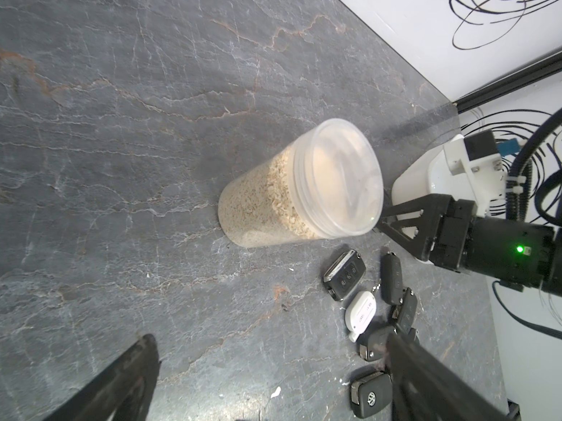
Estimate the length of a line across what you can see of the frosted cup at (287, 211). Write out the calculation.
Actual size ~ 12.6 cm
Edges: (236, 243), (376, 158)
Size in pixels = sqrt((376 - 236)**2 + (243 - 158)**2) = 164 px
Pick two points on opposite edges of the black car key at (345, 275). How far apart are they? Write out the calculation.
Actual size ~ 3.5 cm
Edges: (333, 263), (356, 285)
Size in pixels = sqrt((356 - 333)**2 + (285 - 263)**2) = 32 px
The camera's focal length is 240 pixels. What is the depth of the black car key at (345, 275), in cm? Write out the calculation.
Depth = focal length * actual size / size in pixels = 240 * 3.5 / 32 = 26.2 cm
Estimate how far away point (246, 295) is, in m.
0.222
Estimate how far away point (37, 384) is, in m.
0.138
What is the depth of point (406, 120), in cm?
48.1
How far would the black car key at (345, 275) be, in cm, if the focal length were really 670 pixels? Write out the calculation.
Depth = focal length * actual size / size in pixels = 670 * 3.5 / 32 = 73.3 cm
